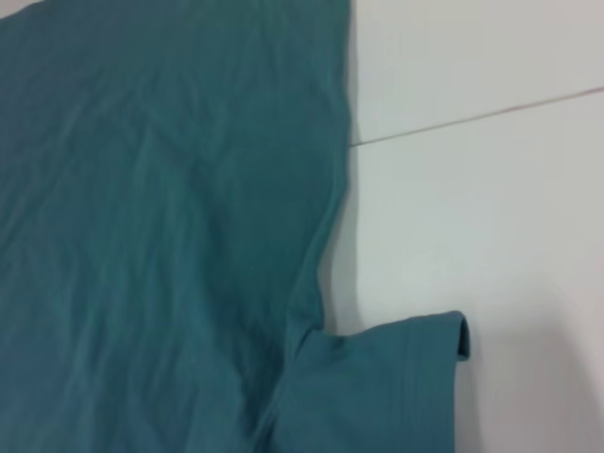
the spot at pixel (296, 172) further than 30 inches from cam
No.
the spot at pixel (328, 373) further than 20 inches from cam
No.
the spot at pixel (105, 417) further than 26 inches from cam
No.
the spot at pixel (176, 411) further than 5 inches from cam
Yes.
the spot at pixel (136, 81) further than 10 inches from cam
Yes.
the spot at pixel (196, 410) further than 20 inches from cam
No.
